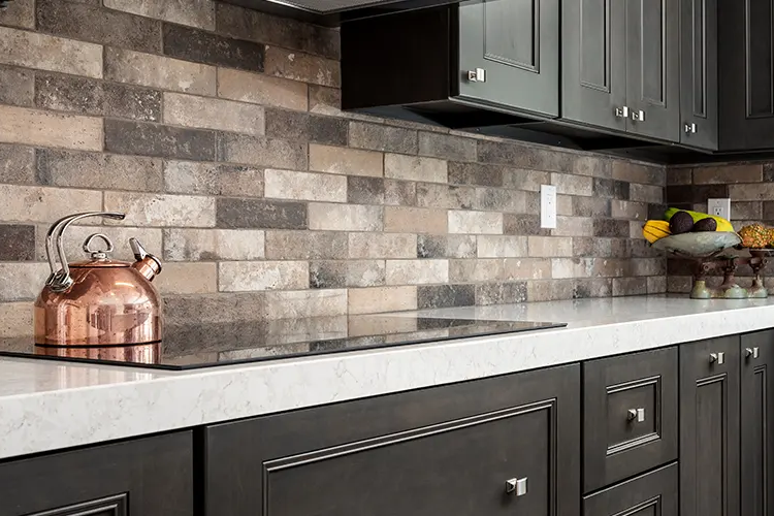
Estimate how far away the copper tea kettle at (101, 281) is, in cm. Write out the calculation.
Edge pixels: (97, 211), (97, 348)
True size ~ 19.3 cm
Size in the image = 348 - 211 = 137 px
Focal length ~ 1020 px
Depth = focal length * true size / size in the image = 1020 * 19.3 / 137 = 143.7 cm
